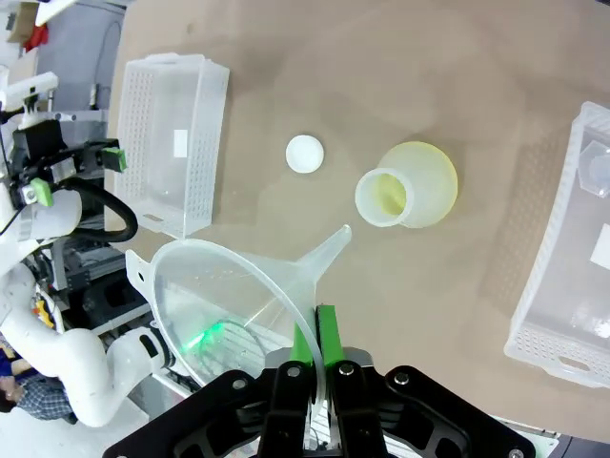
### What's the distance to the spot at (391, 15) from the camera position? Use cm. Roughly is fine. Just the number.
38

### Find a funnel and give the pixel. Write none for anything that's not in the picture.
(230, 297)

